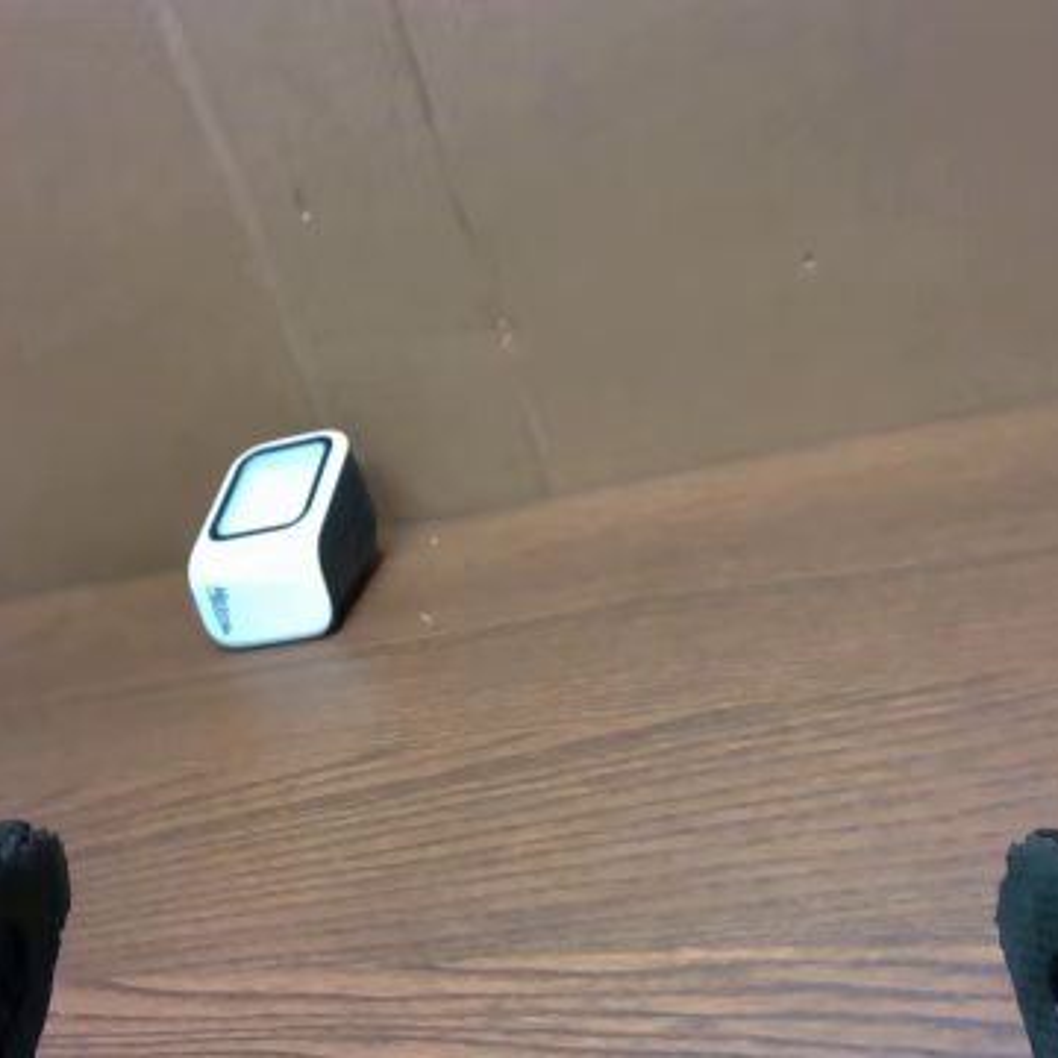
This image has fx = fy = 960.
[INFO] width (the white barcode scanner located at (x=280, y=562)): 11.7 cm
